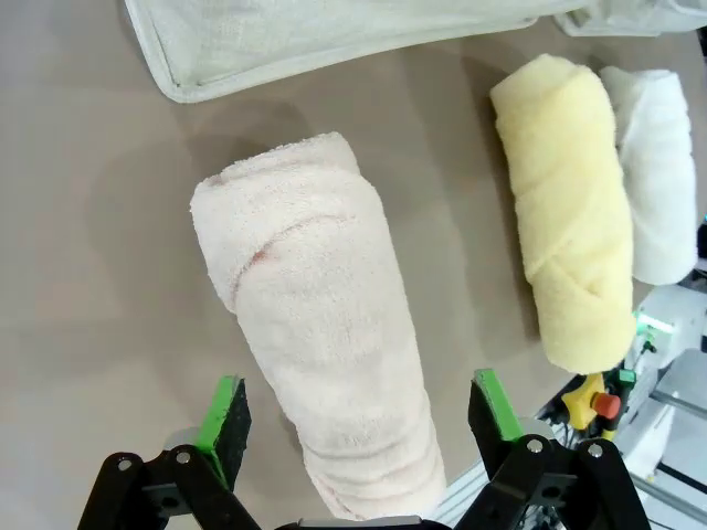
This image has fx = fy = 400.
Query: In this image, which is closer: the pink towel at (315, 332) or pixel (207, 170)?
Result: The pink towel at (315, 332)
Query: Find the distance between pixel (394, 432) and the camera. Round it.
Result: About 17 centimetres
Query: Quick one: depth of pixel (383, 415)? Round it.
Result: About 17 centimetres
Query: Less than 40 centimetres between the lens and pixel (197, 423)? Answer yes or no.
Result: Yes
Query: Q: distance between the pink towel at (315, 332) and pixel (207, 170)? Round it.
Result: About 10 centimetres
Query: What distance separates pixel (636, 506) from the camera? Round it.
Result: About 7 centimetres
